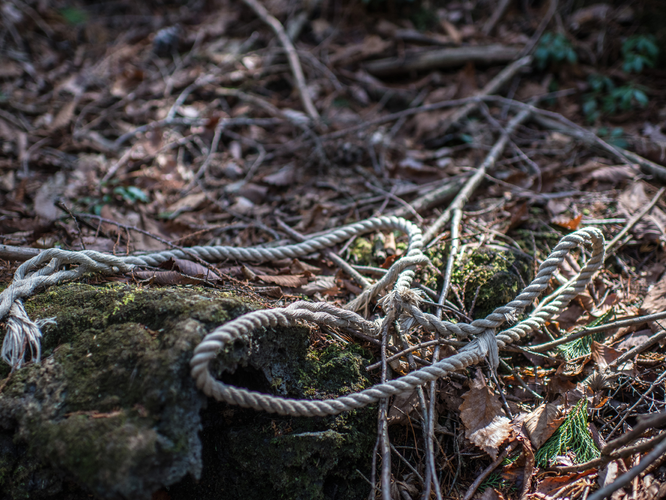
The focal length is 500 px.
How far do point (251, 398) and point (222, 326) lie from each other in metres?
0.23

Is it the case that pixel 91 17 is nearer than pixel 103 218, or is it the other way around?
pixel 103 218

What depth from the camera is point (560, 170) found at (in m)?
3.03

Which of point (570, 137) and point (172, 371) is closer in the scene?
point (172, 371)

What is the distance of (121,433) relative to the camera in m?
1.35

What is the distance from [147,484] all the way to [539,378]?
149 cm

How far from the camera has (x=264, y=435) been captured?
167 centimetres

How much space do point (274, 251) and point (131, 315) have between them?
0.80 metres

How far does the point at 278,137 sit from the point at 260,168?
0.37 metres

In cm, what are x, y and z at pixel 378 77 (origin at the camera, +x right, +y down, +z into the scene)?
(37, -143, 415)

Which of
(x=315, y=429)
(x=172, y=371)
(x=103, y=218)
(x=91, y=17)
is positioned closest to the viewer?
(x=172, y=371)

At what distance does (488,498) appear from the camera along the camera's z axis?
1662mm

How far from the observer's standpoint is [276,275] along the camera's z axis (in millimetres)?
2330

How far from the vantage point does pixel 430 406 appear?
67.9 inches

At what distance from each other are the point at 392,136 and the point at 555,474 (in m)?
2.48

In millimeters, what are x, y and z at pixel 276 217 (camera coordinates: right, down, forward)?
(-324, -187, 2854)

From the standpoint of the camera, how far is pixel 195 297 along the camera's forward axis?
1.65m

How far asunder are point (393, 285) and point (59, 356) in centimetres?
122

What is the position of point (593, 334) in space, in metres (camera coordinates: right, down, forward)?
(1.05, 0.34, 2.06)

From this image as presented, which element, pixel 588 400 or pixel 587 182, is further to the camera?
pixel 587 182

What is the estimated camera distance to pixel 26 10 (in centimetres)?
448

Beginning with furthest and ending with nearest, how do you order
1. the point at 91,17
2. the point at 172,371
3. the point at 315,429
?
1. the point at 91,17
2. the point at 315,429
3. the point at 172,371

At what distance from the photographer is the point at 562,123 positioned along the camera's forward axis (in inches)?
134
